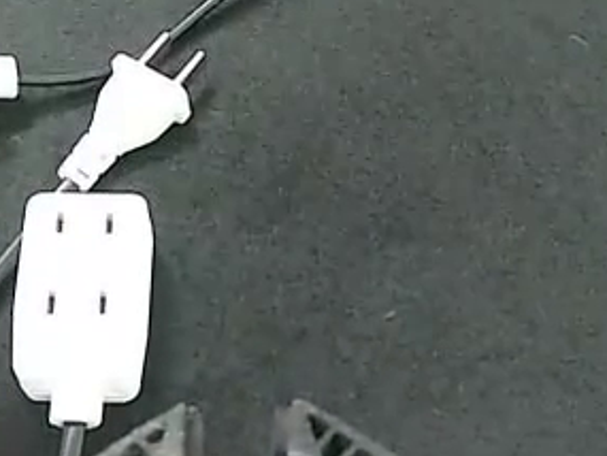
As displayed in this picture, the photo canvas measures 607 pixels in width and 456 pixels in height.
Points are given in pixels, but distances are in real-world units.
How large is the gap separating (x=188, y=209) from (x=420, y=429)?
0.085 meters

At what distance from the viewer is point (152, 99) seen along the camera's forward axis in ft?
0.867

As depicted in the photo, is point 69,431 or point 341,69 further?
point 341,69

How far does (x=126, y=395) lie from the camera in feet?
0.731

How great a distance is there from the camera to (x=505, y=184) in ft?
0.890

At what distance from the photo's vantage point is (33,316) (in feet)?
0.716

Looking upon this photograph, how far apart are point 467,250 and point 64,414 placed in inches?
4.44

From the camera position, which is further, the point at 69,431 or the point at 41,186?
the point at 41,186

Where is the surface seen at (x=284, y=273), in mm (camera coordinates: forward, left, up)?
(251, 5, -12)

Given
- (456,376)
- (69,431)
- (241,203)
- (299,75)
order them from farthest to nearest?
(299,75)
(241,203)
(456,376)
(69,431)

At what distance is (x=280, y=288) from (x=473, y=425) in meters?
0.059

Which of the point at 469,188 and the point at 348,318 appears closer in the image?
the point at 348,318

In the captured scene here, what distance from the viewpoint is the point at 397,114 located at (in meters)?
0.282

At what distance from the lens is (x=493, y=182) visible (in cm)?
27.1

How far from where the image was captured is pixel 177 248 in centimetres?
25.3

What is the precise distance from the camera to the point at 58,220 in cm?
23.2

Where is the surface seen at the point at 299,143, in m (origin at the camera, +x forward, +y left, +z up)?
(0.274, 0.001, 0.024)

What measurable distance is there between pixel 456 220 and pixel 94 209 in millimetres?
97

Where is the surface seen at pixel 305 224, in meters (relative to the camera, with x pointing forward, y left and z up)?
(0.260, -0.001, 0.001)

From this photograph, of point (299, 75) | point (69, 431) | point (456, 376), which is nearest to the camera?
point (69, 431)

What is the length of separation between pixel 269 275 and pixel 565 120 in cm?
10.1

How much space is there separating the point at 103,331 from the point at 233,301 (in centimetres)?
3.9

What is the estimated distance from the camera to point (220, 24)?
0.969 feet
